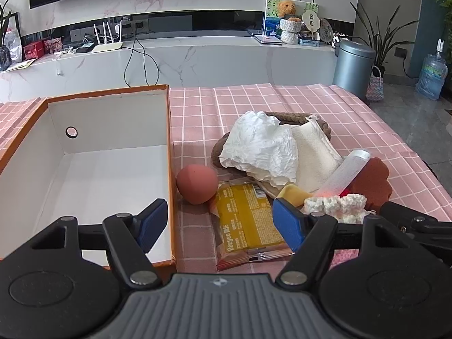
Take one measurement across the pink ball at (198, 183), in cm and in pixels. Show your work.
Real size: about 5.1 cm
Opposite edges: (188, 164), (207, 201)
Apparent size = sqrt((207 - 188)^2 + (201 - 164)^2) = 42 px
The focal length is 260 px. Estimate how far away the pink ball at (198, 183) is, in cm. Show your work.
Distance from the camera = focal length * real size / apparent size = 260 * 5.1 / 42 = 31.6 cm
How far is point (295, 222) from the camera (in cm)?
10.5
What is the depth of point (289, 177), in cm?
31.9
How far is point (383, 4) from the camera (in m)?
1.515
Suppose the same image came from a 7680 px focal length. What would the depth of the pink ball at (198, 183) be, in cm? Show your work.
Distance from the camera = focal length * real size / apparent size = 7680 * 5.1 / 42 = 932.6 cm
